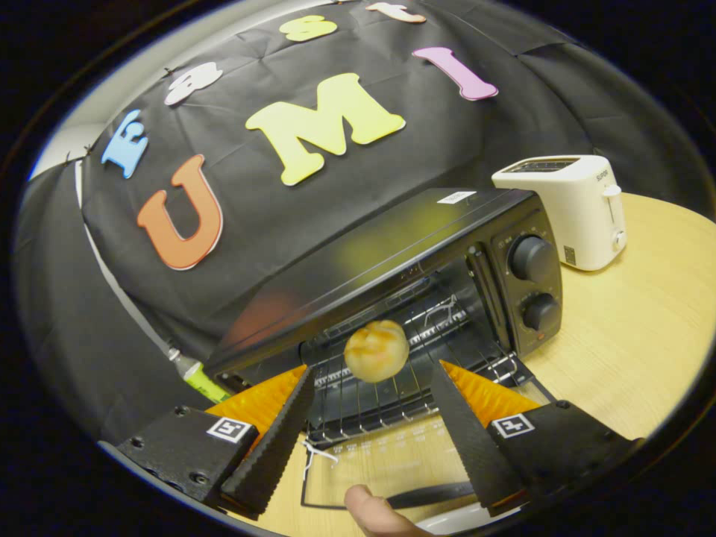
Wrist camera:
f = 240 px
Checking: how far is the round golden bread roll at (x=377, y=350) from my camera right now (mm)? Number only. -> 201
How far apart are the black toaster oven at (x=410, y=246) and the point at (x=455, y=151) in real space, point to point (mm)? Number only. -> 511
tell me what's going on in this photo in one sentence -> a fisheye view shows a gripper with two jaws in front of an open black toaster oven with a round bread-like item at its opening, a white toaster beside it on a wooden table, and colorful letters on a black cloth behind.
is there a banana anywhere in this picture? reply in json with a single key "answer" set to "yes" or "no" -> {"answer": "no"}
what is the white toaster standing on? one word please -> table
